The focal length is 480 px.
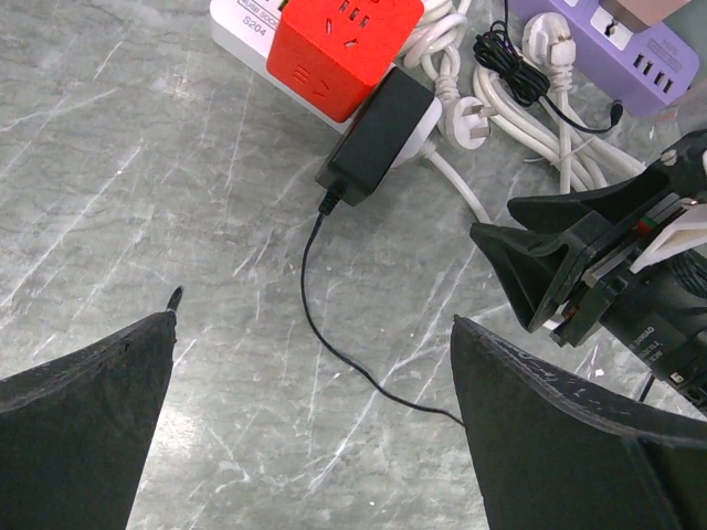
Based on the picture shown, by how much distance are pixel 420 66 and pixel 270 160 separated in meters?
0.132

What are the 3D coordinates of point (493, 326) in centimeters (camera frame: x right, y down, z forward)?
(10.6, 4.7, 36.7)

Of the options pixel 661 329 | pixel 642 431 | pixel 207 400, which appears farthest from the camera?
pixel 207 400

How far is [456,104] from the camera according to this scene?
319 mm

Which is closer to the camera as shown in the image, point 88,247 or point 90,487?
point 90,487

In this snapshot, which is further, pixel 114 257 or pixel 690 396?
pixel 114 257

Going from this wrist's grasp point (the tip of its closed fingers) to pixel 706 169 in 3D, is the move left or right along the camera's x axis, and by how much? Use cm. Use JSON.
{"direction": "right", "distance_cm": 13.5}

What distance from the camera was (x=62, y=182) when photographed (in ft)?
0.958

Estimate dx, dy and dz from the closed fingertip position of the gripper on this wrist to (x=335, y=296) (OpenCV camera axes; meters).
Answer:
(0.000, 0.004, 0.188)

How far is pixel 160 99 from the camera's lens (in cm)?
30.6

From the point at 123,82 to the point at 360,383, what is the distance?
258mm

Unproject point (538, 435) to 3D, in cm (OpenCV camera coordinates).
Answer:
(3.3, 3.1, 8.7)

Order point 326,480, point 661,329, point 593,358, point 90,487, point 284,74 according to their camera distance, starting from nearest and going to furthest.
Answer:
point 90,487, point 661,329, point 284,74, point 326,480, point 593,358

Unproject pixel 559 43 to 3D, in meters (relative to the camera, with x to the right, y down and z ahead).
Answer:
(0.140, -0.151, 0.330)

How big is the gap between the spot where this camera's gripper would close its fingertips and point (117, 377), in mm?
59

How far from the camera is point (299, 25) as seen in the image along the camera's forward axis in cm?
23.6

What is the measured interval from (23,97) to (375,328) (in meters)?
0.274

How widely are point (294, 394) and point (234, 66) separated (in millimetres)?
228

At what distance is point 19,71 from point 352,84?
0.213 m

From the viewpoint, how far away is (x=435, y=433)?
356 millimetres

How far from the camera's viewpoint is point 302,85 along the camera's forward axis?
0.281 m

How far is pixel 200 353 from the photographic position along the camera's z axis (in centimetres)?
31.4

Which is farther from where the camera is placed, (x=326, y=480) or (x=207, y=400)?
(x=326, y=480)

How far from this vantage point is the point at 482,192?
364 millimetres

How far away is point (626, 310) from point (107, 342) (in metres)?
0.230

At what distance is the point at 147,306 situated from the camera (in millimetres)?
305

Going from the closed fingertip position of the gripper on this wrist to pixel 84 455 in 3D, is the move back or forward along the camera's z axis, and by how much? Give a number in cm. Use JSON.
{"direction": "back", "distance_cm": 5.7}
